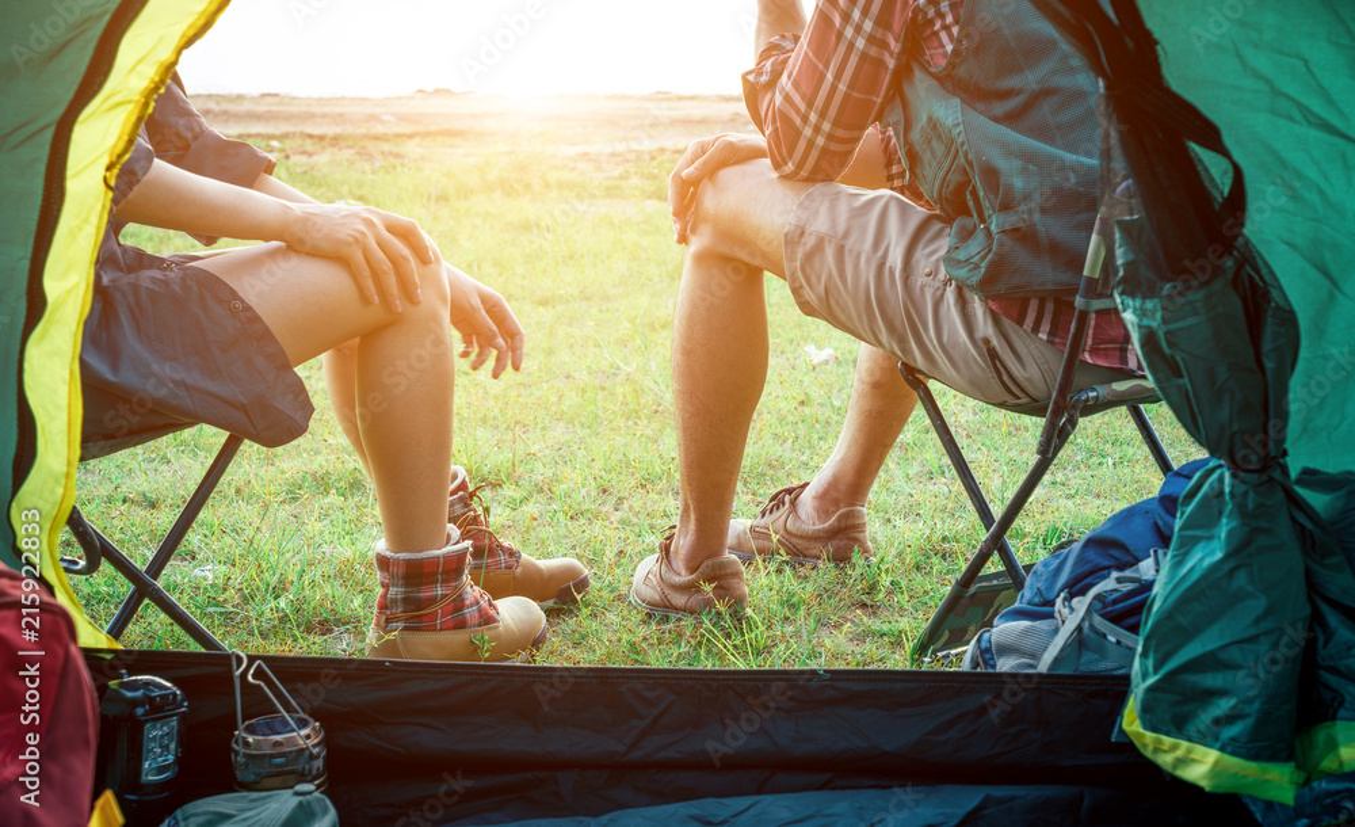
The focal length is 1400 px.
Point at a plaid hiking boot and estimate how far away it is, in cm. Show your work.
Location: (447, 610)
Endpoints: (381, 591), (545, 640)
Span in the image = √((545 - 381)² + (640 - 591)²) = 171 px
Actual span ≈ 23.0 cm
Depth = focal length · actual span / span in the image = 1400 · 23.0 / 171 = 188.3 cm
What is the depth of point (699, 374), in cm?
203.1
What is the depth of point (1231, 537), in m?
1.377
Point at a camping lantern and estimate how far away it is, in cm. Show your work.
Location: (141, 739)
Endpoints: (138, 815), (144, 675)
Span in the image = √((144 - 138)² + (815 - 675)²) = 140 px
Actual span ≈ 15.2 cm
Depth = focal length · actual span / span in the image = 1400 · 15.2 / 140 = 152.0 cm
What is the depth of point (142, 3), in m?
1.471
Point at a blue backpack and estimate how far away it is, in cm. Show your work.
Location: (1086, 595)
Endpoints: (1004, 671), (1207, 460)
Span in the image = √((1207 - 1004)² + (671 - 460)²) = 293 px
Actual span ≈ 35.7 cm
Depth = focal length · actual span / span in the image = 1400 · 35.7 / 293 = 170.6 cm
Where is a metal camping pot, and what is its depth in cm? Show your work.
Location: (275, 740)
Endpoints: (235, 652), (294, 785)
Span in the image = √((294 - 235)² + (785 - 652)²) = 145 px
Actual span ≈ 16.1 cm
Depth = focal length · actual span / span in the image = 1400 · 16.1 / 145 = 155.4 cm
